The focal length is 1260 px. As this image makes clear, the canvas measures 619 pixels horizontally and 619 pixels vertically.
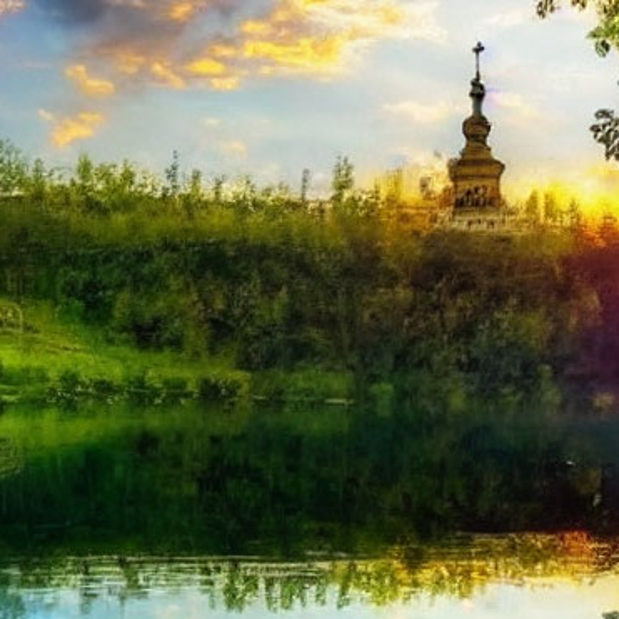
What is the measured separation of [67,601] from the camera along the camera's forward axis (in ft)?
77.2

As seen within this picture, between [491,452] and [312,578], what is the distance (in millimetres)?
32701

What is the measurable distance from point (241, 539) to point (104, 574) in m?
5.50

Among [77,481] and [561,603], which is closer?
[561,603]

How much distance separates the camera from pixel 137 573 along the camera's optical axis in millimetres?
26547

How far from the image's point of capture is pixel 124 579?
84.6 ft

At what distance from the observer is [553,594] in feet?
77.9

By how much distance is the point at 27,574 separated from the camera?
26.5 metres

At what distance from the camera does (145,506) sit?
3732 cm

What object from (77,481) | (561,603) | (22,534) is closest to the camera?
(561,603)

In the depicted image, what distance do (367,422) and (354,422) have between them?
911 mm

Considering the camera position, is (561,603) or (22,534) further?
(22,534)

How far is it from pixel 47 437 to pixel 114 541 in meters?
31.8

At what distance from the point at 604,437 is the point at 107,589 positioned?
4893 cm

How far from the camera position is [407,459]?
53634 mm

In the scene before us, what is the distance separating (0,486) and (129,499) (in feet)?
18.5

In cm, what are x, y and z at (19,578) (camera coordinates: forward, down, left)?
(2608, 559, 603)

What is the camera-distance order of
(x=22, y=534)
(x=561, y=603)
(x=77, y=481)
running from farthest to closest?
1. (x=77, y=481)
2. (x=22, y=534)
3. (x=561, y=603)

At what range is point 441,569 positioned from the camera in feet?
88.0

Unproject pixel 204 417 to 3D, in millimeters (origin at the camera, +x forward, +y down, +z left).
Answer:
(78415, 6784, 6531)

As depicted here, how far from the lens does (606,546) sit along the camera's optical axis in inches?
1170

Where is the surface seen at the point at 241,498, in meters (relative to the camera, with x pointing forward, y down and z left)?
(39.41, 5.94, 2.15)
